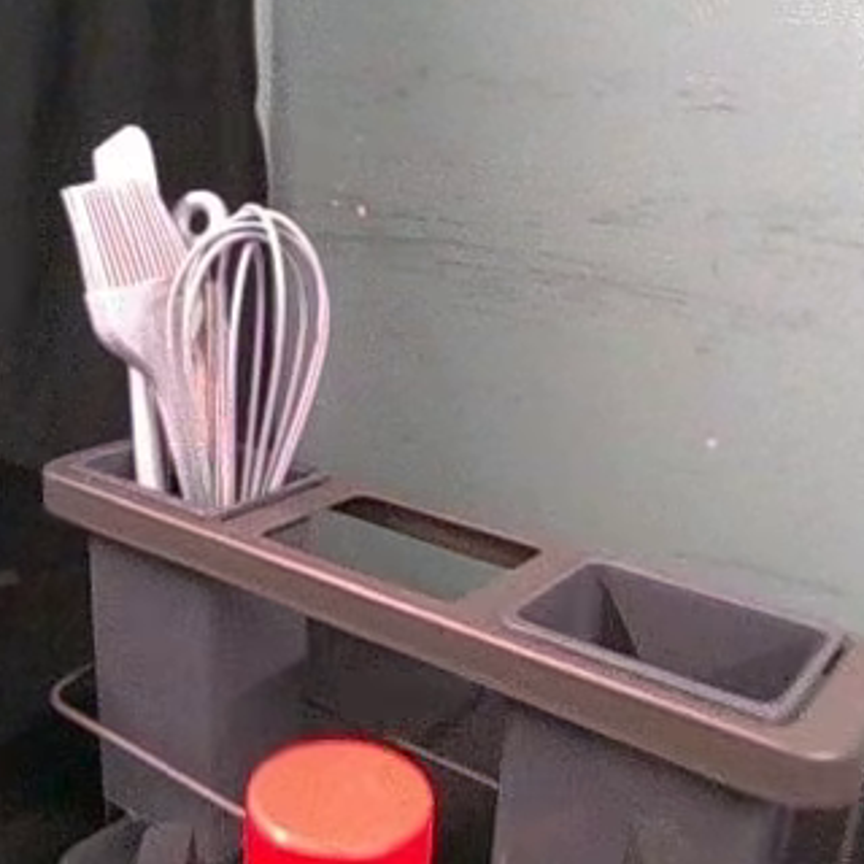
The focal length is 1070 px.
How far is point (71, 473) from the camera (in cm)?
32.4
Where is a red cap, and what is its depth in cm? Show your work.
Location: (336, 811)
Endpoints: (247, 857), (430, 857)
Size in pixels = 430 - 247 = 183 px
Real size ~ 2.7 cm
Distance from the camera = focal length * real size / size in pixels = 1070 * 2.7 / 183 = 15.8 cm
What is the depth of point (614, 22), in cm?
74.1
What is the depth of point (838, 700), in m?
0.213
